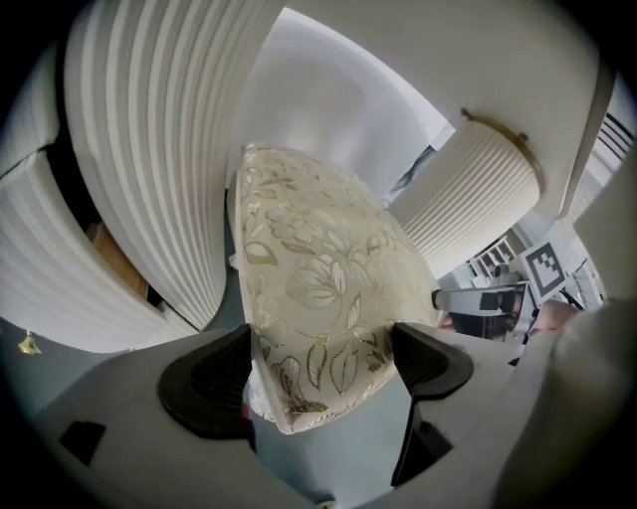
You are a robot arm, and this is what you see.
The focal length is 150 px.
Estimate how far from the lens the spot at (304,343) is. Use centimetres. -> 8.9 centimetres.
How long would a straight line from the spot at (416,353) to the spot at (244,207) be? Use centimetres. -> 16.6 centimetres.
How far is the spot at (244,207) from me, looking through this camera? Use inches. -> 4.5 inches.
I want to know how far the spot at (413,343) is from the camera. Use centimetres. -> 8.2 centimetres.
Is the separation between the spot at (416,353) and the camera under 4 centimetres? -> Nope.
